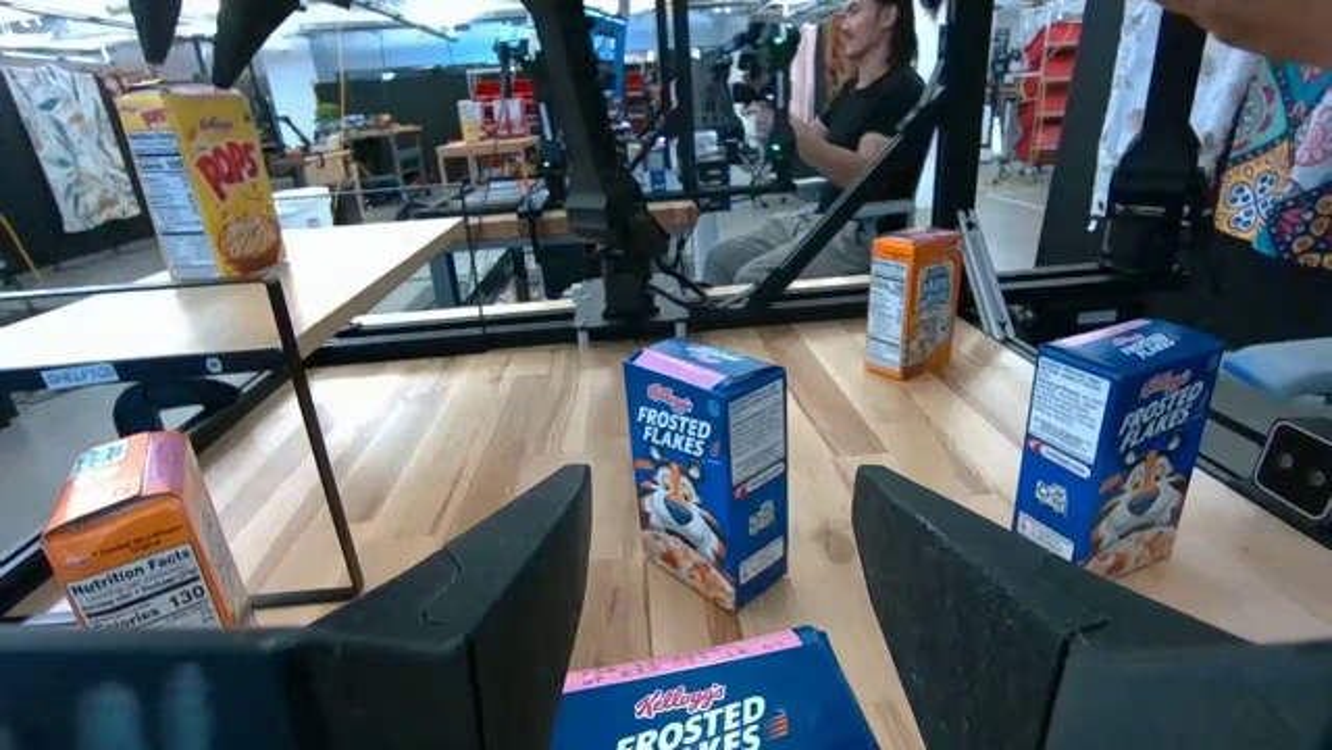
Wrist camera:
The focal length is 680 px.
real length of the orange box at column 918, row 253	0.130 metres
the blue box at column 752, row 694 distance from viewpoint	0.137 metres
